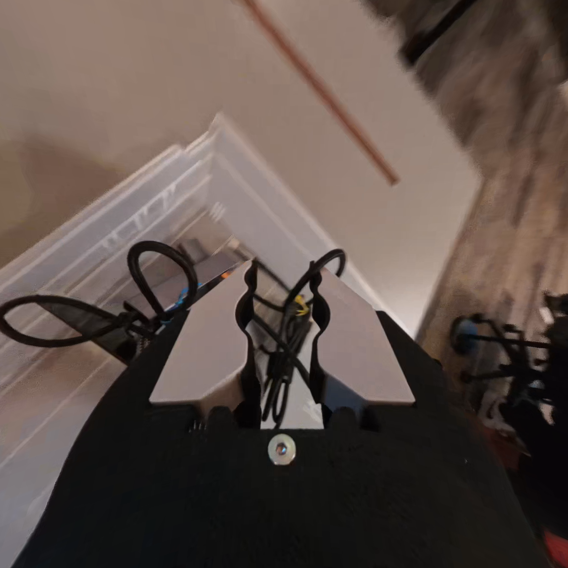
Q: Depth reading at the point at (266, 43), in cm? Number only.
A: 27.7
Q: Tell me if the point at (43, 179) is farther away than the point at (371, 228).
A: no
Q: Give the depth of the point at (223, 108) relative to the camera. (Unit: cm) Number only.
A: 25.3
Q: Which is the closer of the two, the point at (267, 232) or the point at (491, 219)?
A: point at (267, 232)
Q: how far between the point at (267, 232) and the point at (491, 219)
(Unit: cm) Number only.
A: 224.0
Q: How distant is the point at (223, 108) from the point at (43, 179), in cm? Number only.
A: 17.6
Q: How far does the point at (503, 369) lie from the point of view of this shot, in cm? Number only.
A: 151.4
